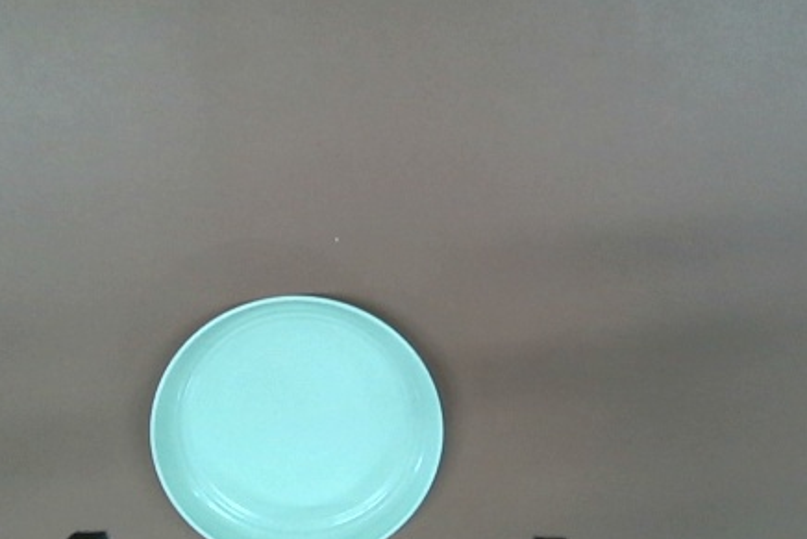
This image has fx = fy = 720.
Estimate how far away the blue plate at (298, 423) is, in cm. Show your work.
Real size: about 19.8 cm
Opposite edges: (150, 431), (441, 431)
Apparent size = 441 - 150 = 291 px
Depth = focal length * real size / apparent size = 720 * 19.8 / 291 = 49.0 cm
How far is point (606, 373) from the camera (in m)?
0.509
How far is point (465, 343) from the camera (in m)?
0.501
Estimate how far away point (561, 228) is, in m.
0.486
